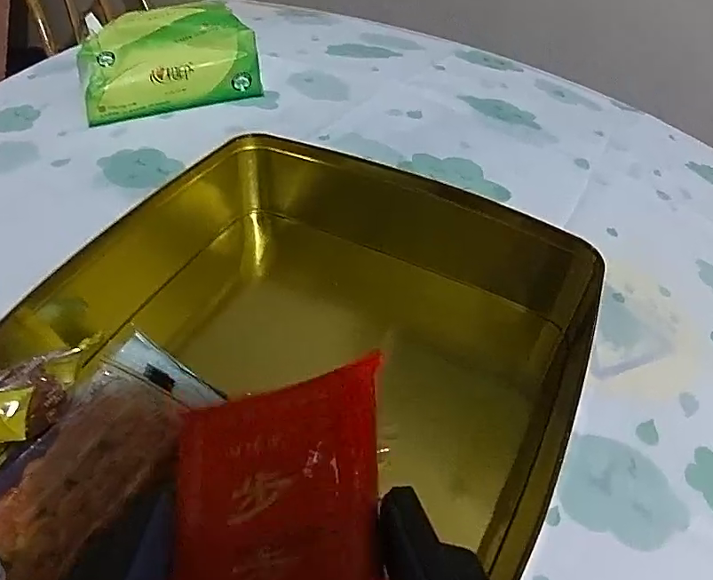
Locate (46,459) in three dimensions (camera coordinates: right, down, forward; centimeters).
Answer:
(-9.0, 4.9, 13.5)

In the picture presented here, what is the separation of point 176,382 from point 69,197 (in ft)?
0.613

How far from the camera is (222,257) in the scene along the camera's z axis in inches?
10.10

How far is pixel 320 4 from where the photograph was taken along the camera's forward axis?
4.148 ft

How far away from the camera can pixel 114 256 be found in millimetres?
201

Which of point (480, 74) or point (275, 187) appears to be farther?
point (480, 74)

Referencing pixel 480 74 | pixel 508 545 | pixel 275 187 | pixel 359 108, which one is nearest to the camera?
pixel 508 545

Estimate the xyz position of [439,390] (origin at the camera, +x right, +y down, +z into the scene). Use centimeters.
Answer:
(3.3, 3.9, 21.2)

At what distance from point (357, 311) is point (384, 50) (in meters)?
0.355

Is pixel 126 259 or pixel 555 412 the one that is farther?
pixel 126 259

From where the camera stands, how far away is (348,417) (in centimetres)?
12.4

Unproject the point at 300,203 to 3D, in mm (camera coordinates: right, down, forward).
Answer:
(-27, -42, 265)

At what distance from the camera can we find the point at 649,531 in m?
0.171

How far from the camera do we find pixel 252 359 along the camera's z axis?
21.7 cm

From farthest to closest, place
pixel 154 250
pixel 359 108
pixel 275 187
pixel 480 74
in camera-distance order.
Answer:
1. pixel 480 74
2. pixel 359 108
3. pixel 275 187
4. pixel 154 250

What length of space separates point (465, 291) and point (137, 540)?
0.636ft

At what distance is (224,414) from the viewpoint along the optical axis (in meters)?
0.126

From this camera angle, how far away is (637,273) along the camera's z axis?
27.9 cm

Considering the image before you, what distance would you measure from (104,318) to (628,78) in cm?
111.8

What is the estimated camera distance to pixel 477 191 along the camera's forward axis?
0.320 m

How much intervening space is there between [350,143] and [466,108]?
116mm

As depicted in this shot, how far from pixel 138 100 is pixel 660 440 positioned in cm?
38.5

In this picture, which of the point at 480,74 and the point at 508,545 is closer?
the point at 508,545
